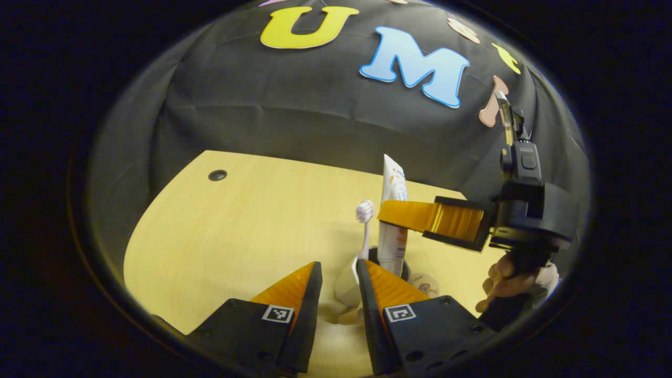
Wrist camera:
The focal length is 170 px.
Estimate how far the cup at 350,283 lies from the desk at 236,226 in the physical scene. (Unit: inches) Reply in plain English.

The cup at 350,283 lies at a distance from the desk at 236,226 of about 10.1 inches.

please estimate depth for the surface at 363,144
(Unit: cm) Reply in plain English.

Relative to the camera, the surface at 363,144 sits at a depth of 56.2 centimeters.

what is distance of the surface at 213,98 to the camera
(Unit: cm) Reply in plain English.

The depth of the surface at 213,98 is 40.1 centimeters.

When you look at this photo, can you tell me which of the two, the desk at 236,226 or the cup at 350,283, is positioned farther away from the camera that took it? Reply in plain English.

Checking the desk at 236,226 against the cup at 350,283, the farther from the camera turns out to be the desk.

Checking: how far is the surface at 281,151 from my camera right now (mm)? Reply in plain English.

The camera is separated from the surface at 281,151 by 570 millimeters.

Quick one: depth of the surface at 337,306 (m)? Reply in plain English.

The z-distance from the camera to the surface at 337,306 is 0.219 meters.

